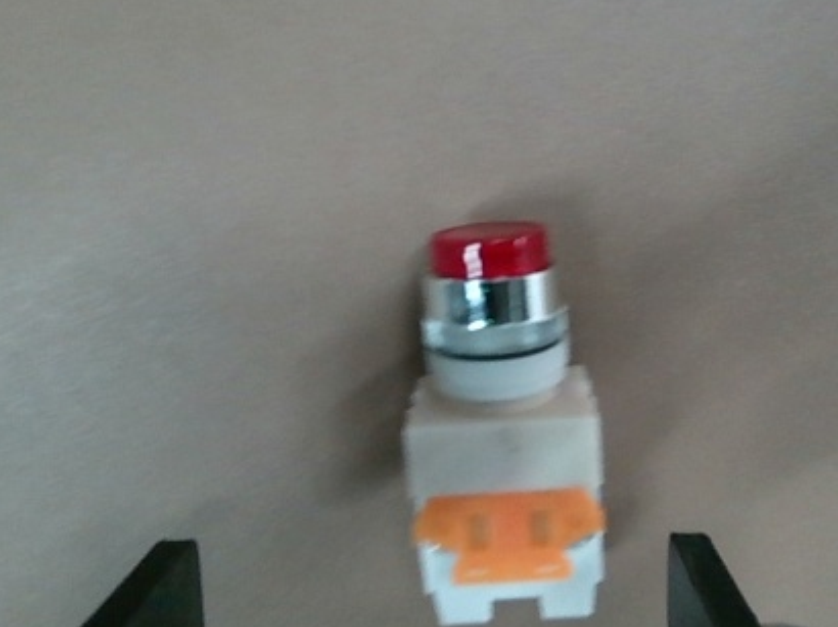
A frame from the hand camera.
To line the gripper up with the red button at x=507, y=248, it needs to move 14 millimetres right.
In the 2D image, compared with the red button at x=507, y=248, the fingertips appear lower.
